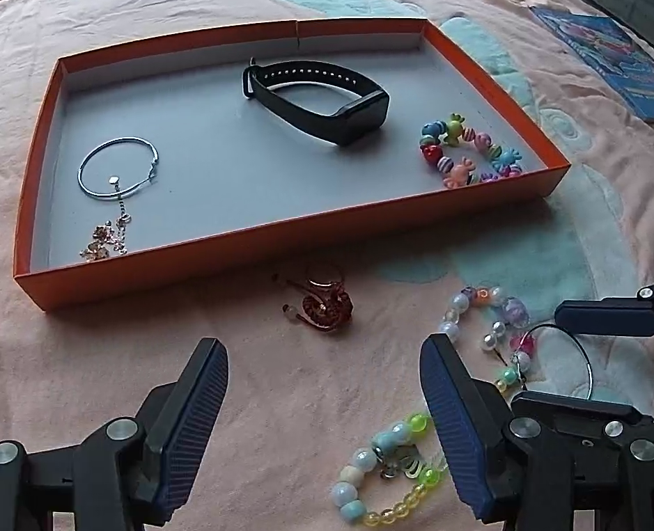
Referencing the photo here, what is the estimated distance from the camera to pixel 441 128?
0.835ft

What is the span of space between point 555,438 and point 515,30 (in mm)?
475

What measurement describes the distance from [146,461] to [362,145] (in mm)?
219

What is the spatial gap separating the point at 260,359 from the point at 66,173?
0.161 metres

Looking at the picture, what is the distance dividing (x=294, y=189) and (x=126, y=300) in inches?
4.11

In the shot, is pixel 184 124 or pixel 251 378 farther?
pixel 184 124

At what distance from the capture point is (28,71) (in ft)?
0.902

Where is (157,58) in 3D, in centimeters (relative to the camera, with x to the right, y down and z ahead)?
(-12.4, -14.9, 26.7)

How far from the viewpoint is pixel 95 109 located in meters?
0.248

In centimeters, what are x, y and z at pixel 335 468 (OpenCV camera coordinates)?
(0.3, 7.8, 15.0)

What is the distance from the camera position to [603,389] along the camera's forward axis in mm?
177

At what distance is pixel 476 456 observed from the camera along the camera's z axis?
2.85 inches

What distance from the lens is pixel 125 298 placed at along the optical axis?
0.585ft

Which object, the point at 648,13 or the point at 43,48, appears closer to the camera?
the point at 43,48

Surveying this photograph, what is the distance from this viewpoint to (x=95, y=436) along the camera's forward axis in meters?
0.073

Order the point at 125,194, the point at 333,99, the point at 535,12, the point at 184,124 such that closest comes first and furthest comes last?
1. the point at 125,194
2. the point at 184,124
3. the point at 333,99
4. the point at 535,12

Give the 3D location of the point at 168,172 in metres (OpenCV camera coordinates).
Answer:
(-0.088, -0.051, 0.223)

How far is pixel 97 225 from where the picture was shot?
0.198 metres

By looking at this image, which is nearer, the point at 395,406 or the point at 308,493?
the point at 308,493

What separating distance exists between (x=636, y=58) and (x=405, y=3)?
0.326 meters

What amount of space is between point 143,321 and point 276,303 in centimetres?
5.9

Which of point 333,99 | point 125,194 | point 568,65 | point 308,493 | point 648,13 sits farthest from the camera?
point 648,13

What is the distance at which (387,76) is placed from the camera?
0.985 feet
